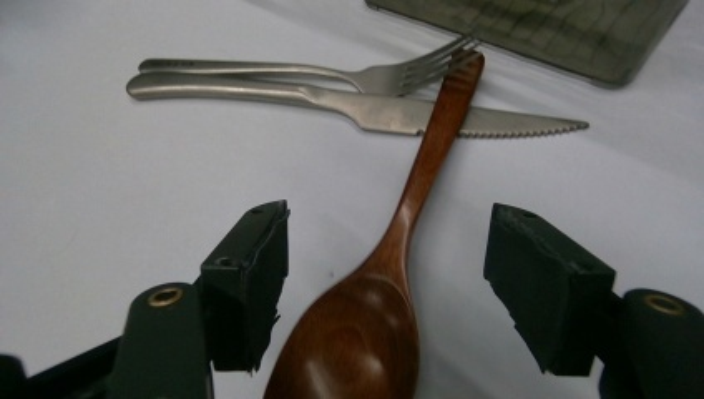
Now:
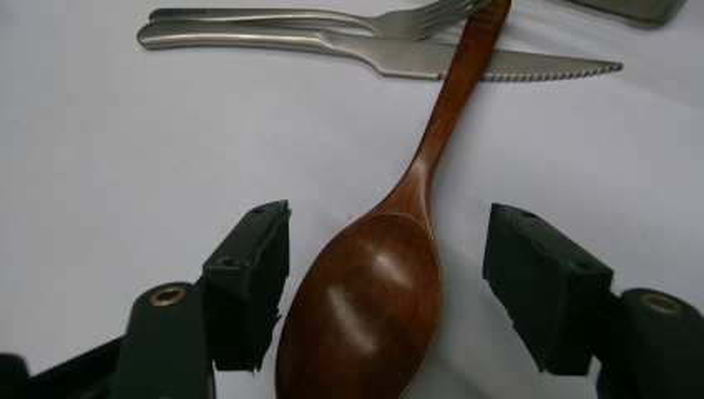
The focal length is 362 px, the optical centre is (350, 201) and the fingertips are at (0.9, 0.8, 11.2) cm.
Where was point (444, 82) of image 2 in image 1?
[422, 138]
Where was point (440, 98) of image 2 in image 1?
[419, 155]
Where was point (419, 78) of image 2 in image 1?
[399, 134]
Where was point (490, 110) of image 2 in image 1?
[467, 166]
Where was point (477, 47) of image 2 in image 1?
[453, 104]
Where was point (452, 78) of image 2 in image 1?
[430, 135]
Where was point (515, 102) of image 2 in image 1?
[490, 157]
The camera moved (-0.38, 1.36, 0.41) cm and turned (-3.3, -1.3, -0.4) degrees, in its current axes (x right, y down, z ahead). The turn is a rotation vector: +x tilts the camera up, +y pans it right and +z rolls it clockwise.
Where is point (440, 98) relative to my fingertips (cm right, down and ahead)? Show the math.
In image 1: (419, 155)
Lens distortion: small
With the camera's turn undone = (419, 155) rotated by (3.3, 1.3, 0.4) degrees = (429, 134)
Shift in y = 134 - 98 = 36 px
Pixels from centre = 134 - 201 = -67 px
Depth = (focal length · move down - pixels from centre · move ahead) / shift = (362 · 1.36 - (-67) · 0.41) / 36 = (492.32 - (-27.47)) / 36 = 519.79 / 36 = 14.4 cm
Right of the camera = (x - centre x) · depth / focal length = (440 - 350) · 14.4 / 362 = 3.6 cm
Down from the camera = (y - centre y) · depth / focal length = (98 - 201) · 14.4 / 362 = -4.1 cm
Offset = (right, down, depth) - fingertips = (3.6, -4.1, 14.4) - (0.9, 0.8, 11.2) = (2.7, -4.9, 3.2) cm
Is that point where the fingertips would close? no
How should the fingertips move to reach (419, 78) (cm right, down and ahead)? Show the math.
In image 1: (399, 134)
Lens distortion: small
With the camera's turn undone = (399, 134) rotated by (3.3, 1.3, 0.4) degrees = (409, 112)
Shift in y = 112 - 78 = 34 px
Pixels from centre = 112 - 201 = -89 px
Depth = (focal length · move down - pixels from centre · move ahead) / shift = (362 · 1.36 - (-89) · 0.41) / 34 = (492.32 - (-36.49)) / 34 = 528.81 / 34 = 15.6 cm
Right of the camera = (x - centre x) · depth / focal length = (419 - 350) · 15.6 / 362 = 3.0 cm
Down from the camera = (y - centre y) · depth / focal length = (78 - 201) · 15.6 / 362 = -5.3 cm
Offset = (right, down, depth) - fingertips = (3.0, -5.3, 15.6) - (0.9, 0.8, 11.2) = (2.1, -6.1, 4.4) cm
Is that point where the fingertips would close? no
